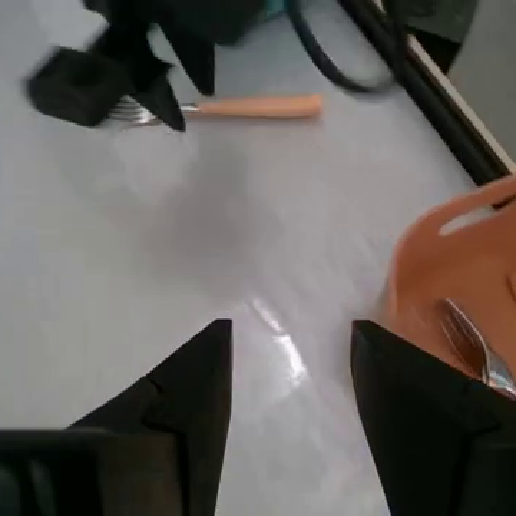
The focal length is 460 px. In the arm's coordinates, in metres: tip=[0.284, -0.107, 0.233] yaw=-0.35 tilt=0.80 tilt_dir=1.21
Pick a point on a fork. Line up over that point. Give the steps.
Fork: pixel (303, 106)
Where the gripper would land: (257, 433)
Offset right in the picture ≈ 0.041 m
Offset up in the picture ≈ 0.274 m
Picture right, in the arm's axes = (cos(yaw), sin(yaw)) = (cos(-0.35), sin(-0.35)) = (0.939, -0.343)
Picture up, in the arm's axes = (-sin(yaw), cos(yaw)) = (0.343, 0.939)
Move = offset right × picture right + offset up × picture up = 0.041 × (0.939, -0.343) + 0.274 × (0.343, 0.939) = (0.132, 0.243) m
Goal = tip + move = (0.284, -0.107) + (0.132, 0.243) = (0.416, 0.136) m
Length of the move = √(0.132² + 0.243²) = 0.277 m
Lined up before the move (within 0.02 m)? 0.277 ≥ 0.02, so no
